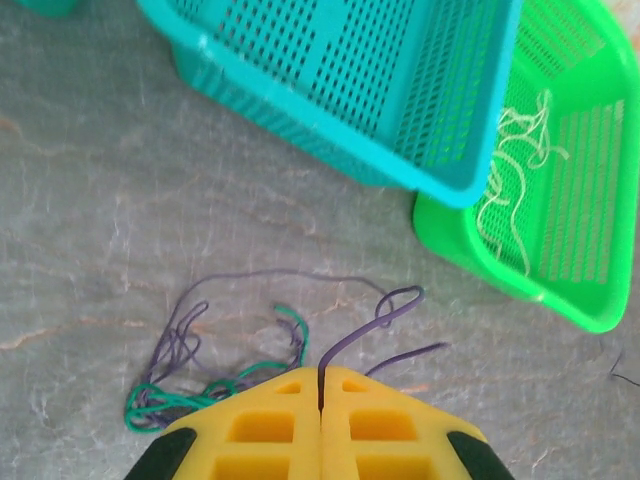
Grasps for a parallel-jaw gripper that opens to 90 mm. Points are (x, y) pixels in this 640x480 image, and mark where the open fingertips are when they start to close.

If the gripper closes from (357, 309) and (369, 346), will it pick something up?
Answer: Yes

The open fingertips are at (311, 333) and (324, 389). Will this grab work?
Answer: No

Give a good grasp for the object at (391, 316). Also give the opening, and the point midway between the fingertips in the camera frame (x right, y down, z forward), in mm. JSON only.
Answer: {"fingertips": [[369, 307], [378, 337]], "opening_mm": 29, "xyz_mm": [54, 75, 362]}

